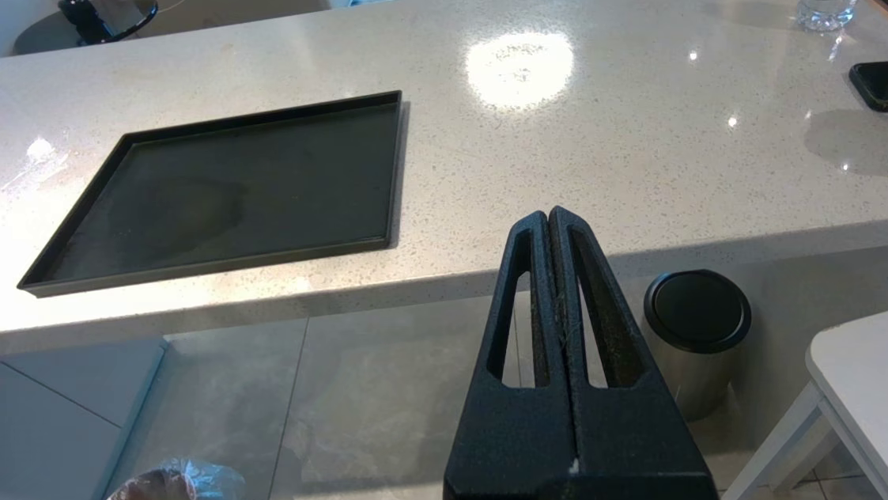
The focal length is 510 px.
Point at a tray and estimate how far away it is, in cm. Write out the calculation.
Location: (221, 181)
Edge pixels: (65, 218), (399, 168)
Apparent size = √((399 − 65)² + (218 − 168)²) = 338 px
Actual size ≈ 35.6 cm
Depth = focal length × actual size / apparent size = 510 × 35.6 / 338 = 53.7 cm
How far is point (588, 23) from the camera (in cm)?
69.2
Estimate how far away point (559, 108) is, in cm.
56.9
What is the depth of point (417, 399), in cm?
123.9
